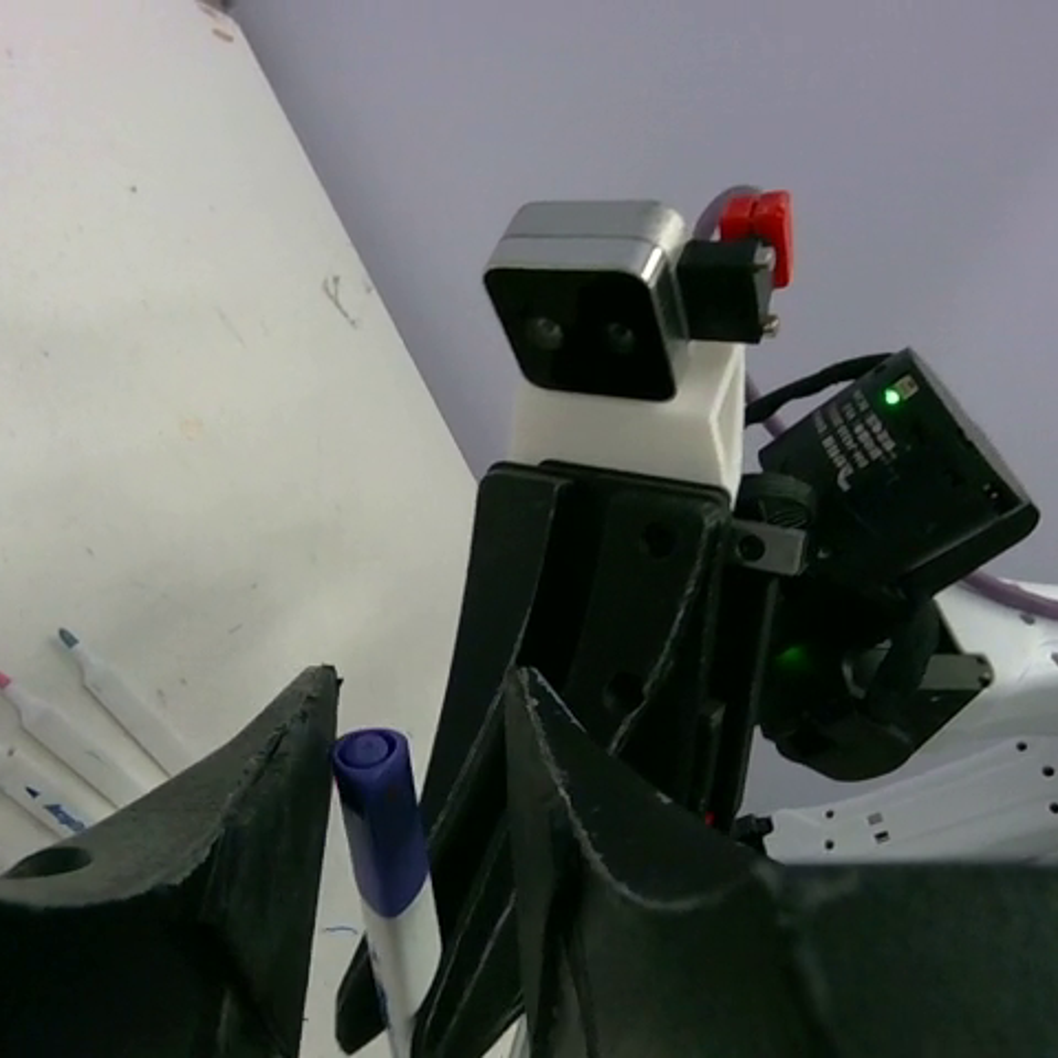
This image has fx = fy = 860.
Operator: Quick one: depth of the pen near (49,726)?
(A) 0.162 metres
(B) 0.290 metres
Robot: B
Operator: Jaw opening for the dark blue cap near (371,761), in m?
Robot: 0.012 metres
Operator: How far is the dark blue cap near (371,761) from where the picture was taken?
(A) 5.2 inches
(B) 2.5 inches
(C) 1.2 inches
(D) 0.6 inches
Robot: A
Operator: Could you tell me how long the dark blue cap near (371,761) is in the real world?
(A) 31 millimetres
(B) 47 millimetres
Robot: A
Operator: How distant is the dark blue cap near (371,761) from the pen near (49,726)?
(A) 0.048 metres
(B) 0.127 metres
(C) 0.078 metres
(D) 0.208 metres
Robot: D
